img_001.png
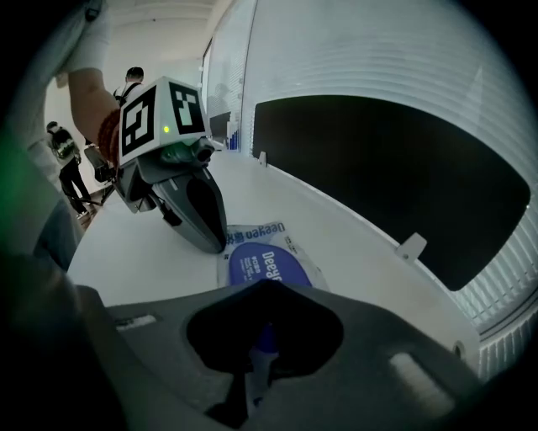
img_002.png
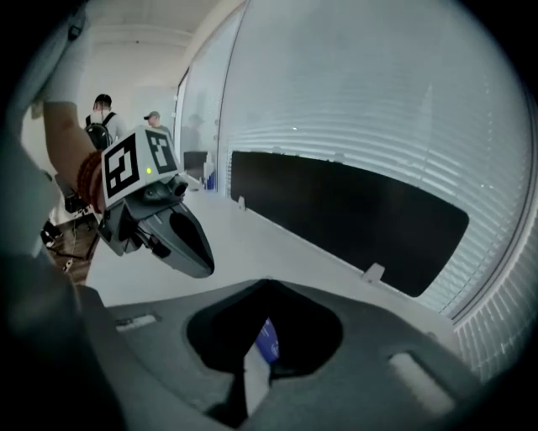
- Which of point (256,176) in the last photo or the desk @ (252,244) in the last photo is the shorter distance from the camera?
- the desk @ (252,244) in the last photo
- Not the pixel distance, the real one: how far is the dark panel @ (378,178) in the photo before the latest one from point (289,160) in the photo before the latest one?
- 0.27 meters
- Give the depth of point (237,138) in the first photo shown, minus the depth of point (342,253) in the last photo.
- 0.37 meters
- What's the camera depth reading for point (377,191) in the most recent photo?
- 0.22 meters
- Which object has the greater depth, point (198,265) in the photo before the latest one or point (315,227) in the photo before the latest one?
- point (315,227) in the photo before the latest one
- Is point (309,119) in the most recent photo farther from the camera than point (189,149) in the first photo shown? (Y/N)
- Y
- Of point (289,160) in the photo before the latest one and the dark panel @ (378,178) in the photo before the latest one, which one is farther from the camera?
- point (289,160) in the photo before the latest one
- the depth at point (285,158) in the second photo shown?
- 0.37 meters
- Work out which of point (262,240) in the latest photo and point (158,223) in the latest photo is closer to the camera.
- point (158,223) in the latest photo
